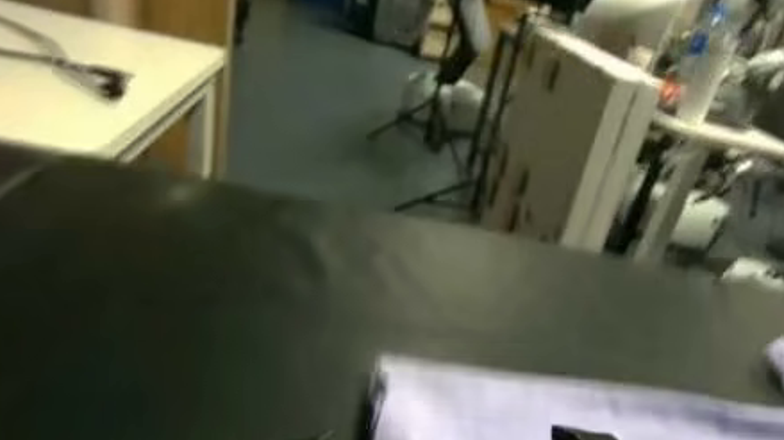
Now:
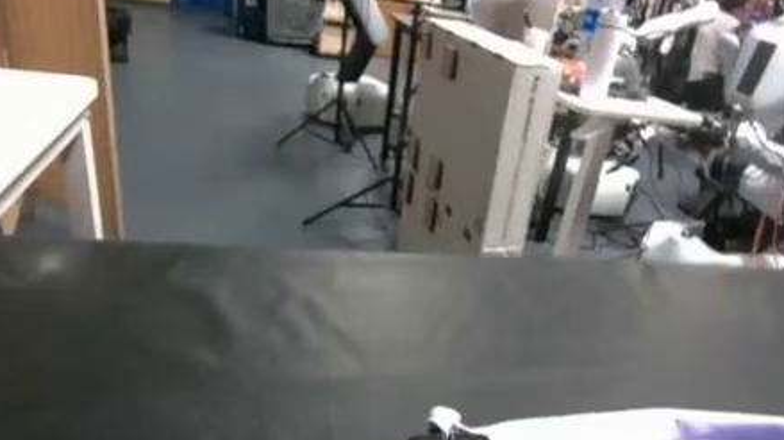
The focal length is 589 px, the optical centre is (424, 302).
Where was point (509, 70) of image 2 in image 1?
[608, 84]
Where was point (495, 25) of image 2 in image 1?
[599, 41]
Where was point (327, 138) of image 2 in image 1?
[418, 136]
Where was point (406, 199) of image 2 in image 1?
[488, 202]
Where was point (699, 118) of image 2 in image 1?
out of view
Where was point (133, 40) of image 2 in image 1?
[249, 25]
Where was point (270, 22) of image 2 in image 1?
[378, 21]
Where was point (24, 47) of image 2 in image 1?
[159, 18]
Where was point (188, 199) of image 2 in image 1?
[281, 177]
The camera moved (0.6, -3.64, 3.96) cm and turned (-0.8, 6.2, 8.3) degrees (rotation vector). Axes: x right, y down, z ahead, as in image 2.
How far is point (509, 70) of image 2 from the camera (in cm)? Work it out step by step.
Same point in image 1: (608, 84)
Lens distortion: small
Corrected for the turn = (608, 84) rotated by (0.8, -6.2, -8.3) degrees = (508, 61)
Parallax in y = 61 - 70 = -9 px, too small to triangulate
Depth: about 120.9 cm
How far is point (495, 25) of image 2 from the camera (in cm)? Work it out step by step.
Same point in image 1: (599, 41)
Lens distortion: small
Corrected for the turn = (599, 41) rotated by (0.8, -6.2, -8.3) degrees = (494, 19)
Parallax in y = 19 - 25 = -6 px, too small to triangulate
Depth: about 253.0 cm
